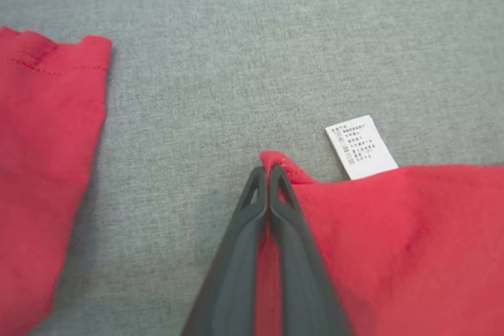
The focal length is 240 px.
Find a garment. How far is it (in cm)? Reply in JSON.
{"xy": [27, 95], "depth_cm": 10.9}
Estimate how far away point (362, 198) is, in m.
0.112
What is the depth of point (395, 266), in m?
0.101
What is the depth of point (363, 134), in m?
0.123
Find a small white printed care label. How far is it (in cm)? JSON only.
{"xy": [356, 141], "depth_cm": 12.3}
